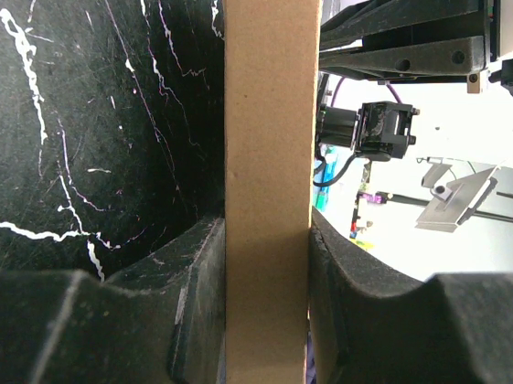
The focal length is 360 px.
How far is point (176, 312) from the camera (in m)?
0.066
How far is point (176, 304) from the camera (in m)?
0.066
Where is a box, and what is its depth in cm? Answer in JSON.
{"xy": [272, 8], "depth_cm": 10.3}
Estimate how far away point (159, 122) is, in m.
0.127
